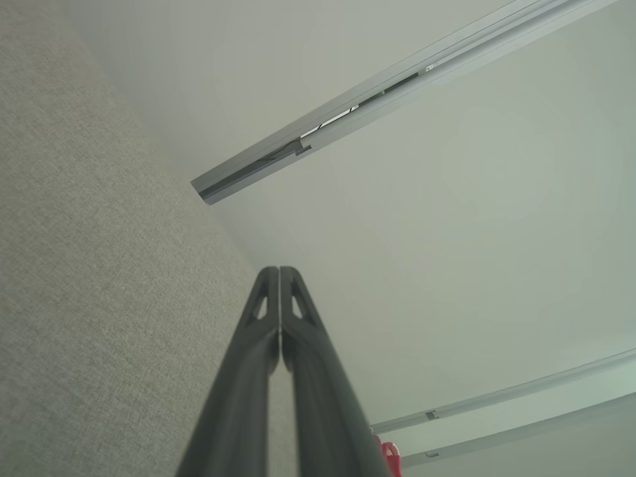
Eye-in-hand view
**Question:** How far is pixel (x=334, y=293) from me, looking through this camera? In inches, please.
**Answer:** I'd say 33.6 inches.

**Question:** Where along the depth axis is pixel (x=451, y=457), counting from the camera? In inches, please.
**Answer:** 43.1 inches, roughly.

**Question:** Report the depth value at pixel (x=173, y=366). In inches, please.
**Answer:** About 8.4 inches from the camera.

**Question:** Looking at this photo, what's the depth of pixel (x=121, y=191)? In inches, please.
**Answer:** 9.6 inches or so.

